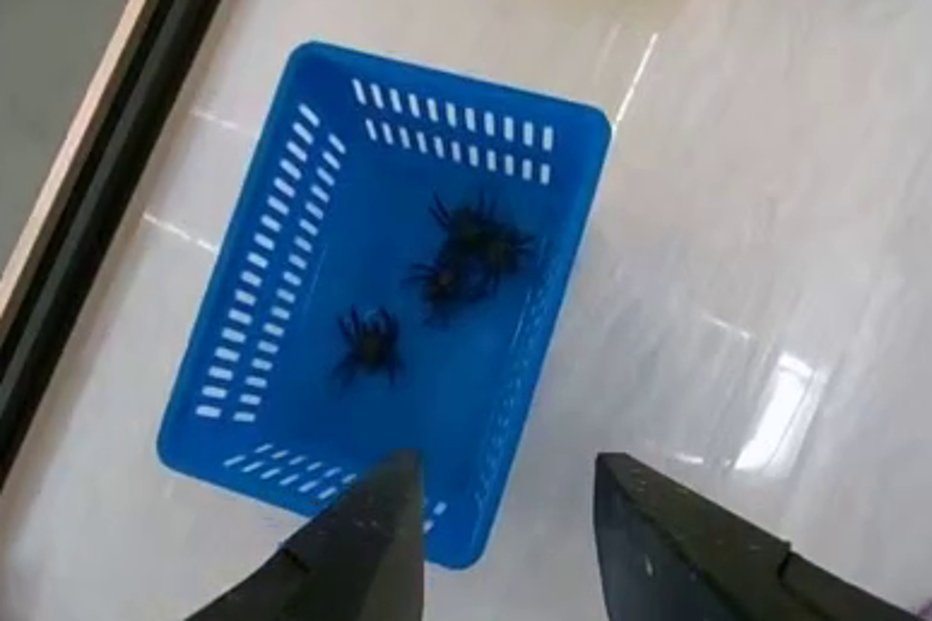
Projected onto the approach axis, the distance from the fingertips to the dark frame rail comes to 21.8 cm.
Measured sideways from the fingers, the position of the blue basket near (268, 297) is 7.5 cm to the left.
The lateral shift required before the jaws line up with the dark frame rail is 16.3 cm to the left.
